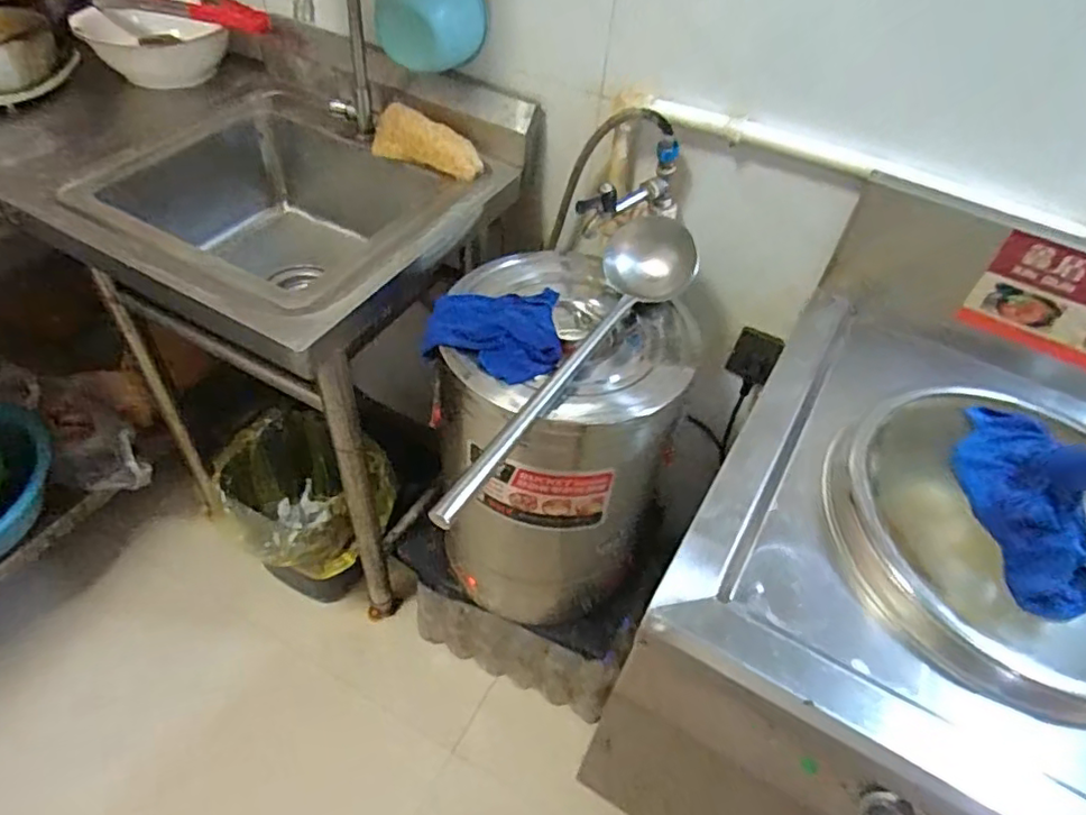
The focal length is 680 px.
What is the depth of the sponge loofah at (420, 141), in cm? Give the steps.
Opposite edges: (374, 128), (483, 161)
True size ≈ 16.2 cm
Size in pixels = sqrt((483 - 374)^2 + (161 - 128)^2) = 114 px
Depth = focal length * true size / size in pixels = 680 * 16.2 / 114 = 96.6 cm
